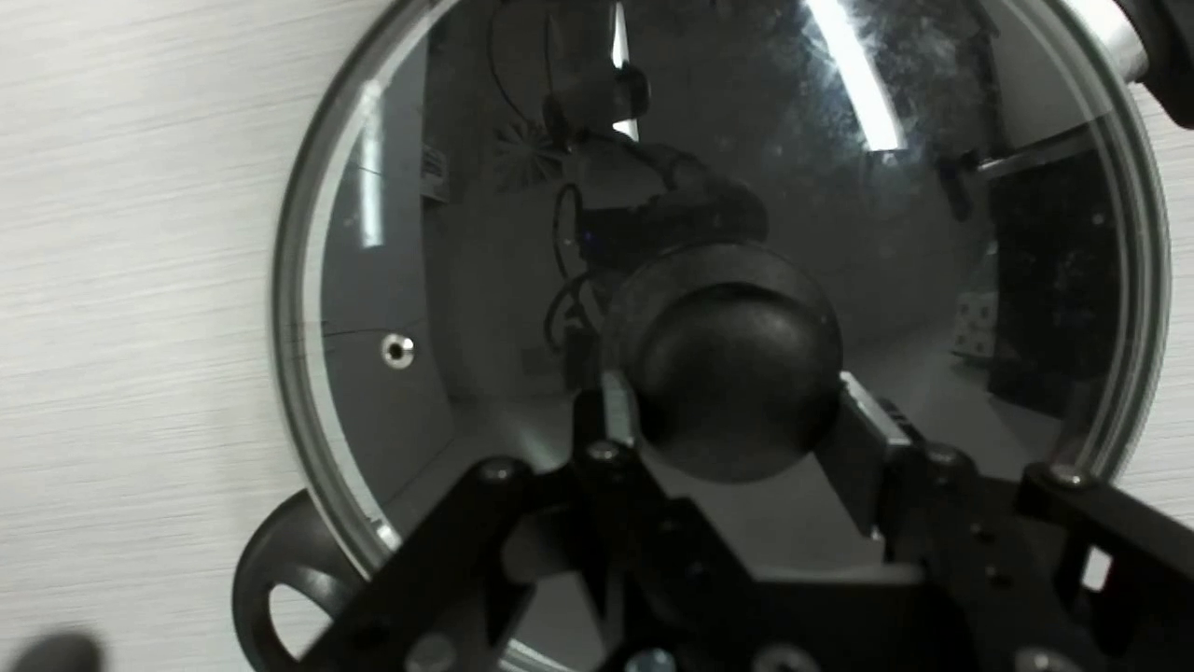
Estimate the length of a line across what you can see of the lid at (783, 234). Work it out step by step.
Actual span ≈ 26.1 cm
Edge pixels: (274, 301), (1158, 186)
Span in the image = √((1158 - 274)² + (301 - 186)²) = 891 px
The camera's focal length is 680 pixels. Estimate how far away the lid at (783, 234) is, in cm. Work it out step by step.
Distance from the camera = focal length × actual span / span in the image = 680 × 26.1 / 891 = 19.9 cm
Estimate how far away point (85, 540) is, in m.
0.375
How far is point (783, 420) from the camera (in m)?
0.151
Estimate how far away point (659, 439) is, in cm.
15.5
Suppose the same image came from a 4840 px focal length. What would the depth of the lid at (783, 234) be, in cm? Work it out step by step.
Distance from the camera = focal length × actual span / span in the image = 4840 × 26.1 / 891 = 141.8 cm
